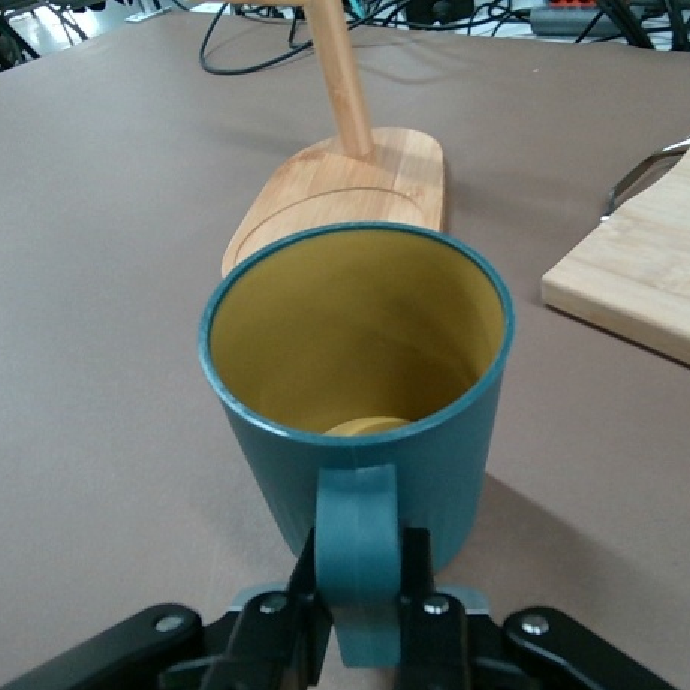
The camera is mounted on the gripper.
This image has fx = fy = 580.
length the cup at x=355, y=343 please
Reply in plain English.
At its longest, the cup at x=355, y=343 measures roughly 0.11 metres.
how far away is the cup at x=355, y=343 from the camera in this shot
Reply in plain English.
The camera is separated from the cup at x=355, y=343 by 0.20 metres.
